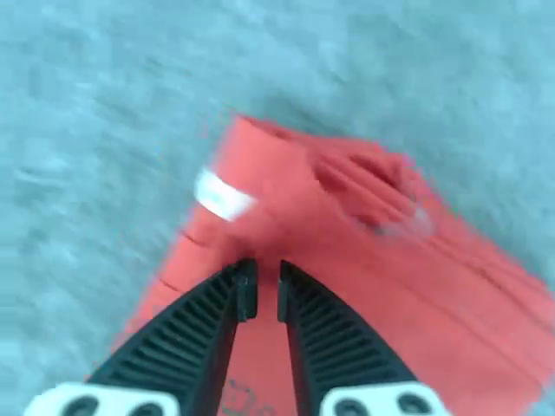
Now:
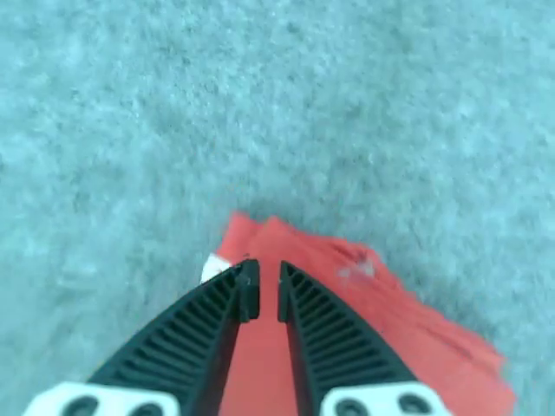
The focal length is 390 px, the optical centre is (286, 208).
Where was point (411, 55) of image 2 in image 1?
out of view
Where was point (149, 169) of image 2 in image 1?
[115, 38]
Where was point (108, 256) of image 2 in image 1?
[76, 149]
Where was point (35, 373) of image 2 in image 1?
[8, 284]
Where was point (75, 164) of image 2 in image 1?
[24, 32]
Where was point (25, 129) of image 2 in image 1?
out of view
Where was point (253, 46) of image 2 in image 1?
out of view
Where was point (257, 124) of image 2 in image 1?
out of view
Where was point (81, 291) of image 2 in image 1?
[49, 191]
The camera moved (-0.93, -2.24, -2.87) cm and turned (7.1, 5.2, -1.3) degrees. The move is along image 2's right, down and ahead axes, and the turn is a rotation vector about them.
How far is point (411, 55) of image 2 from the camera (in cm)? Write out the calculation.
Same point in image 1: out of view, so can't triangulate
Estimated depth ~ 17.3 cm
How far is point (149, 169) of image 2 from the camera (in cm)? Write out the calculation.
Same point in image 1: (115, 38)
Lens distortion: small
With the camera's turn undone = (115, 38) rotated by (-7.1, -5.2, 1.3) degrees = (84, 83)
Disparity in y = 83 - 169 = -86 px
Pixels from centre = 83 - 208 = -125 px
Depth = (focal length * move down - pixels from centre * move ahead) / disparity = (390 * (-2.24) - (-125) * (-2.87)) / (-86) = (-873.6 - 358.75) / (-86) = -1232.35 / (-86) = 14.3 cm
